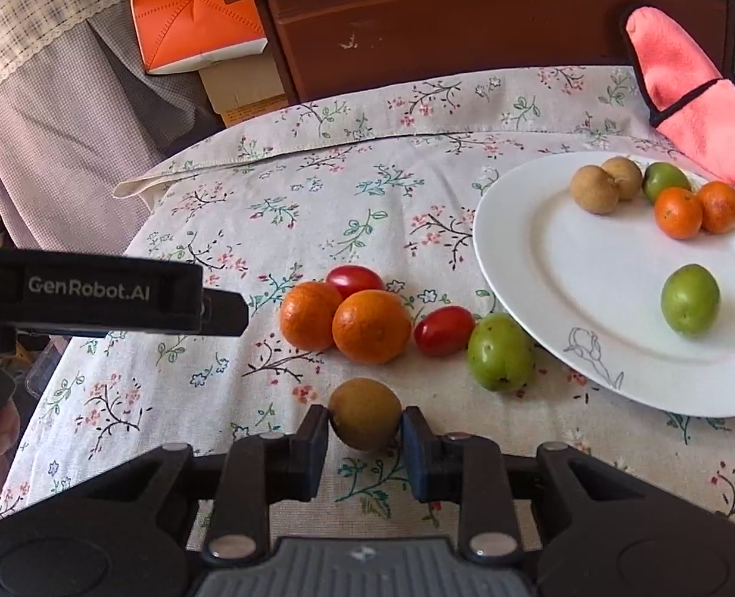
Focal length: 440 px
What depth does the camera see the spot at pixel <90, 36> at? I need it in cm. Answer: Depth: 38.9 cm.
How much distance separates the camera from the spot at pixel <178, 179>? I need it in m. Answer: Depth: 0.394 m.
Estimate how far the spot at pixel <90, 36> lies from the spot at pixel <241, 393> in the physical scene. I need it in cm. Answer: ~49.0 cm
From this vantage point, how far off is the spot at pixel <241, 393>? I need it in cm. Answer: About 20.5 cm.
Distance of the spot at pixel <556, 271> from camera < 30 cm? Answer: yes
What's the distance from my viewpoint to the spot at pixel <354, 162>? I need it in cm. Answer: 34.3 cm or so.
